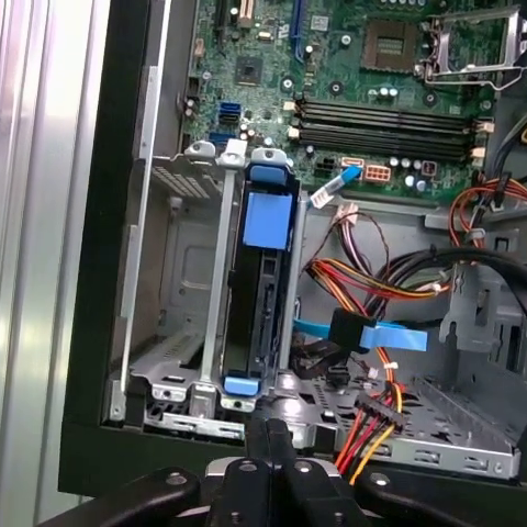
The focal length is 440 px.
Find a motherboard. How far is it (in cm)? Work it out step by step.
Position in the image: (314, 79)
Endpoints: (189, 73), (494, 103)
Size in the image = √((494 − 189)² + (103 − 73)²) = 306 px
True size ≈ 24.6 cm
Depth = focal length × true size / size in the image = 440 × 24.6 / 306 = 35.4 cm
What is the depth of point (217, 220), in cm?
37.1
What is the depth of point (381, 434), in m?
0.198
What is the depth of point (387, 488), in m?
0.107
